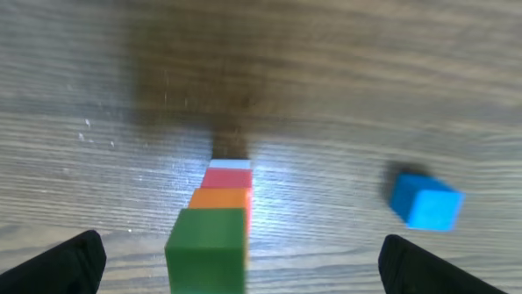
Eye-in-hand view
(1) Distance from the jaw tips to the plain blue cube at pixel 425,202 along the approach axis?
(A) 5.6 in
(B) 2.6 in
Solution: B
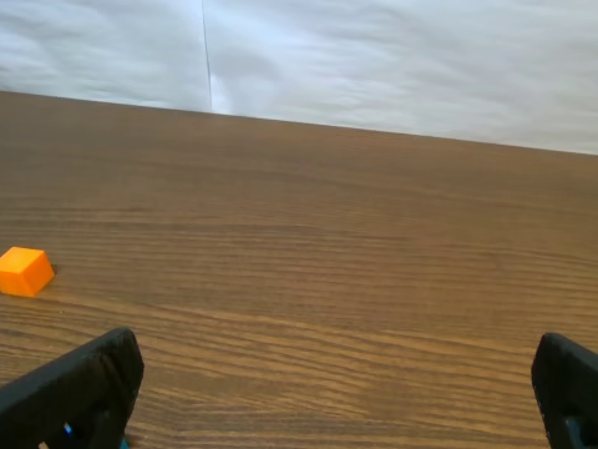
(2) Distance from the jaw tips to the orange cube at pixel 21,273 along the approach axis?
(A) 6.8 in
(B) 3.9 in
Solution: A
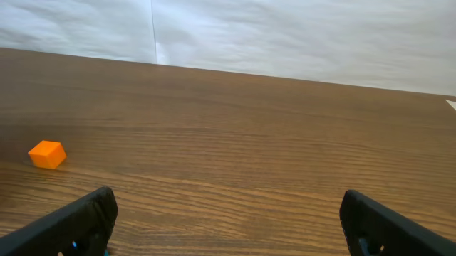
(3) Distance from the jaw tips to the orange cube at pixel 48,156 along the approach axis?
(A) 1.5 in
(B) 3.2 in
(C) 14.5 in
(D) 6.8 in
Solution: D
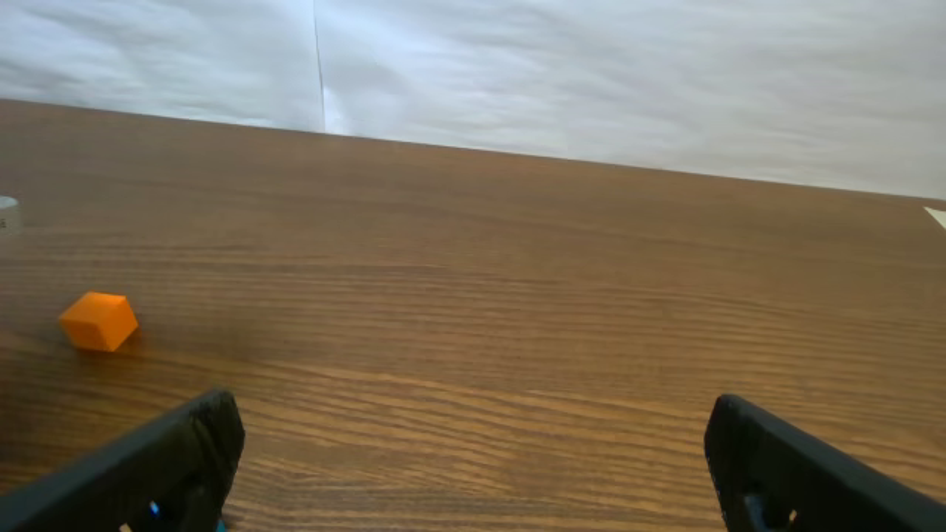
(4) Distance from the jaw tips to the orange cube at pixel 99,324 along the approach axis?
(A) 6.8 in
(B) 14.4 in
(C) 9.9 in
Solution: A
